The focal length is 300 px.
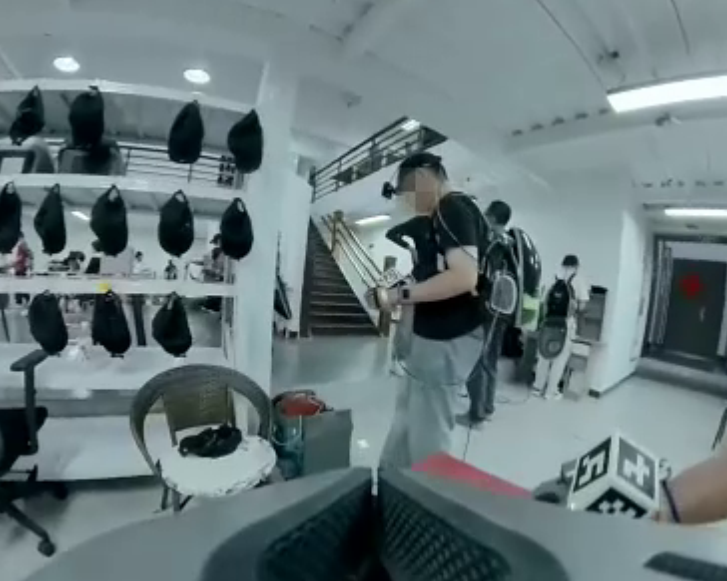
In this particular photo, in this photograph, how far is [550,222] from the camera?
359.4 cm

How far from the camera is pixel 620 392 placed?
308.3cm

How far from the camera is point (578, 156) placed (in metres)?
2.947

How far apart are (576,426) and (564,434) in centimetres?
26.6

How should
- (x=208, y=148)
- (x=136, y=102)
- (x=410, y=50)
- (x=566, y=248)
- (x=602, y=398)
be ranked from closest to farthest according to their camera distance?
(x=136, y=102), (x=208, y=148), (x=410, y=50), (x=602, y=398), (x=566, y=248)

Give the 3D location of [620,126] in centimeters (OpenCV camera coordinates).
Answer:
(216.3, -147.0, 196.5)

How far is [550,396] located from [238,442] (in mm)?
3204

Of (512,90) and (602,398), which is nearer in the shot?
(512,90)

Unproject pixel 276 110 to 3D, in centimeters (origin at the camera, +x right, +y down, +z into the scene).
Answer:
(-54.0, -113.3, 173.8)

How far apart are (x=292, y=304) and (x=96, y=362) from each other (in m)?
2.943

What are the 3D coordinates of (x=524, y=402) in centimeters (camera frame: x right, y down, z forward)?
(165.4, 112.4, 272.1)

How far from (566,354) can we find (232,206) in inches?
132.00

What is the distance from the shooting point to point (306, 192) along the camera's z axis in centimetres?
394.8

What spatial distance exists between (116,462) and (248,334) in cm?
98.1

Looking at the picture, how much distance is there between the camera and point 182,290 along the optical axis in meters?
1.169

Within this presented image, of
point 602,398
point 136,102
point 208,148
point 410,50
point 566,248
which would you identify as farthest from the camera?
point 566,248

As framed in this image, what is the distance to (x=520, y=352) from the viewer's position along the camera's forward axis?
3.647m

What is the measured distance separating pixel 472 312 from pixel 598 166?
3492 mm

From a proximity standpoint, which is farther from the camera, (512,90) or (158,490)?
(512,90)

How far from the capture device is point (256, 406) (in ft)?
3.842

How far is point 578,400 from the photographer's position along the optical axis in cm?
280.4

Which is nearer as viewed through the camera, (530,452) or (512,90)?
(530,452)

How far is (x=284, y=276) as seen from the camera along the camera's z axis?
4.011 m
